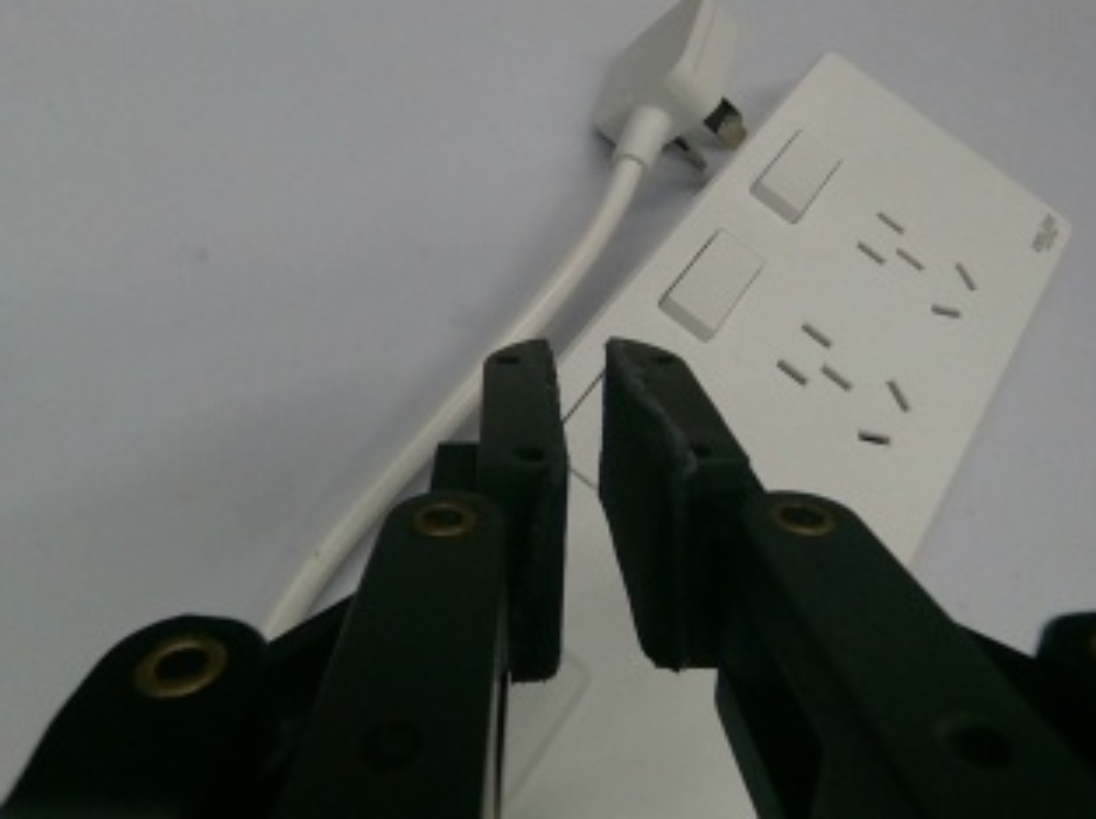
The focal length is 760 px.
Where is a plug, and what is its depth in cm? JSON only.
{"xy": [663, 103], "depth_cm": 19.4}
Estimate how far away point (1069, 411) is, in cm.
21.5
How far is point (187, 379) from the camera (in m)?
0.17
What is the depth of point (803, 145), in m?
0.20
